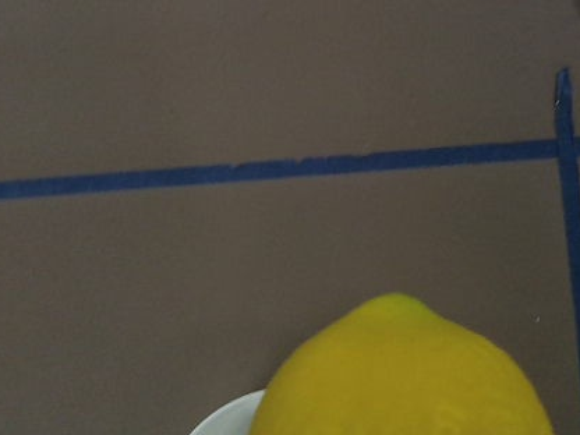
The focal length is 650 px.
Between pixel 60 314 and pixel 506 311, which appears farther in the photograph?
pixel 60 314

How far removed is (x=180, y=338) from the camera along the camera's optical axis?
0.341 metres

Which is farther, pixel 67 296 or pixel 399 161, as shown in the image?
pixel 67 296

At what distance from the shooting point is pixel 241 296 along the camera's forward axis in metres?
0.336

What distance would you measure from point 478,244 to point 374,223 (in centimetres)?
5.3

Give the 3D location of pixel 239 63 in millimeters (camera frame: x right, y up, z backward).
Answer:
(-26, 80, -336)

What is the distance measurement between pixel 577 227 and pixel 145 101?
9.05 inches

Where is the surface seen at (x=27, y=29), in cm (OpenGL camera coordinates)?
(-13.9, 10.0, -35.1)

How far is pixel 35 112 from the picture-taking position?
35.0cm

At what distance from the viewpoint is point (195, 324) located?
33.9 cm

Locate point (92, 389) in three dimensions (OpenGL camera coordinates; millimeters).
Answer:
(-102, -89, -348)

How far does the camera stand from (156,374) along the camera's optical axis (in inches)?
13.49

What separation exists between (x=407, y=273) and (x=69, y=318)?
17.7 centimetres

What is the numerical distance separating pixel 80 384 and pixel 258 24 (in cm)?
20.8

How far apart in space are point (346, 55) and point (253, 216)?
0.096m

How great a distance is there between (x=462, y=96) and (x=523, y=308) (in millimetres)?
110

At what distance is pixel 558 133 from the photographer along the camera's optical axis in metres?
0.313

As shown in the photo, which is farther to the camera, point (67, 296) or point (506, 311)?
point (67, 296)

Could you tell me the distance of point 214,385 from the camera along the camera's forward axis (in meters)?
0.338

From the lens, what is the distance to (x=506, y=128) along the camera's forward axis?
0.317 m

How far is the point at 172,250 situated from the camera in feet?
1.118
